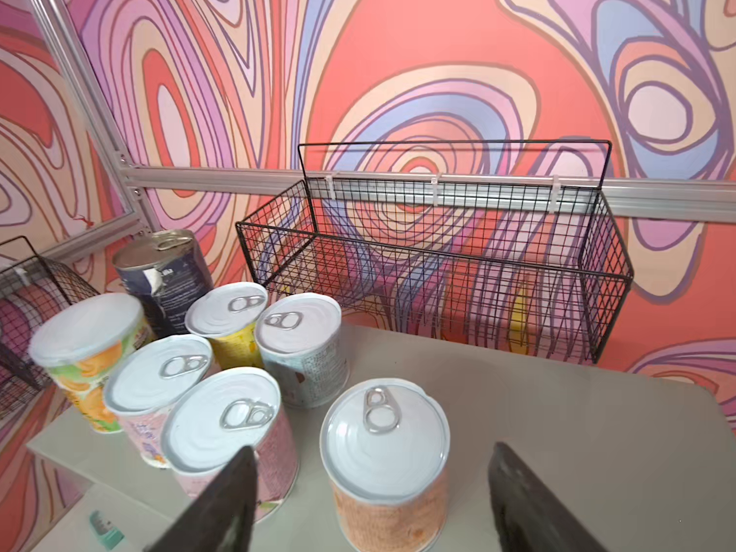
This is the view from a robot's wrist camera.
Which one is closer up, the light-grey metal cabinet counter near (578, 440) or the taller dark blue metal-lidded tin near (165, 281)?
the light-grey metal cabinet counter
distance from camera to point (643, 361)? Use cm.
around 45.9 cm
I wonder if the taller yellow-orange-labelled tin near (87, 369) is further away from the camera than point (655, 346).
nope
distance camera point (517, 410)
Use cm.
around 26.3 cm
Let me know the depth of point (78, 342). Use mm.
around 250 mm
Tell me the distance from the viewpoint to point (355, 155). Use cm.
around 48.4 cm
